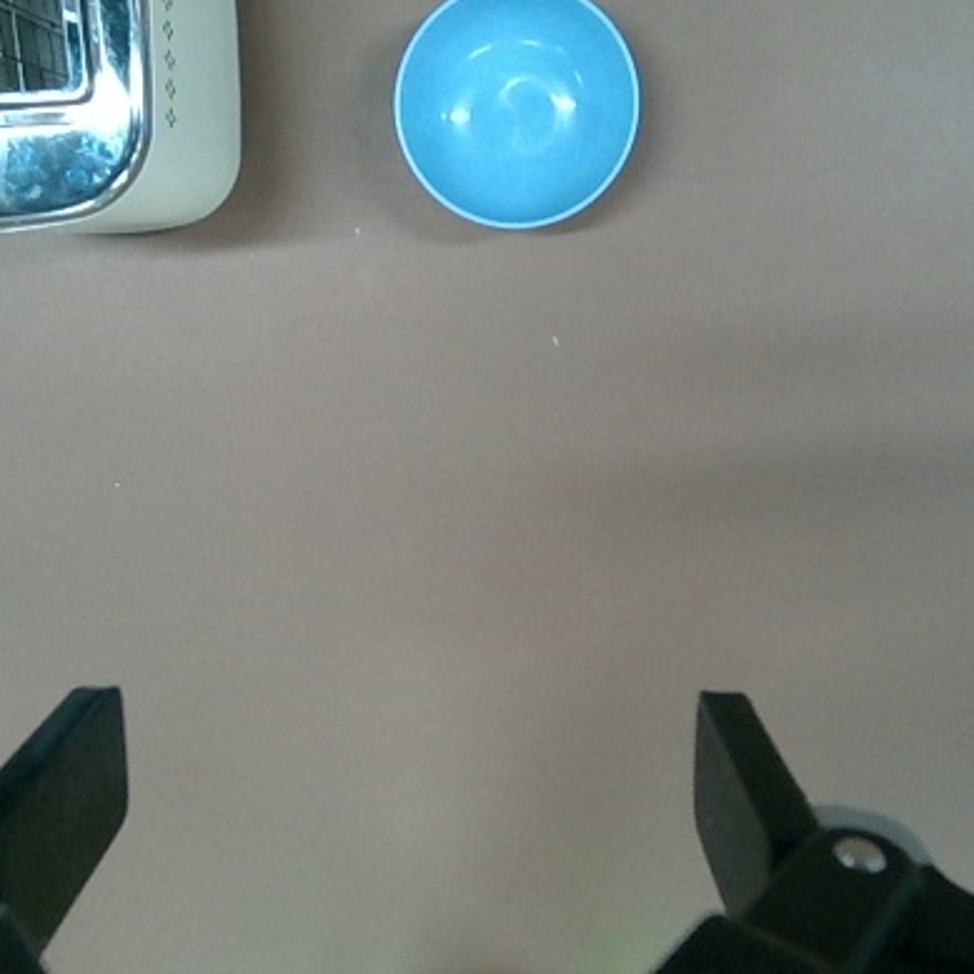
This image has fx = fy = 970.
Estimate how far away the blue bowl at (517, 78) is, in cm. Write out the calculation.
Real span: about 13.7 cm
Edge pixels: (396, 102), (639, 102)
Apparent span = 639 - 396 = 243 px
Depth = focal length * real span / apparent span = 970 * 13.7 / 243 = 54.7 cm
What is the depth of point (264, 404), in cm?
61.6
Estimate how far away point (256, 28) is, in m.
0.584
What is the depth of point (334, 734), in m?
0.646
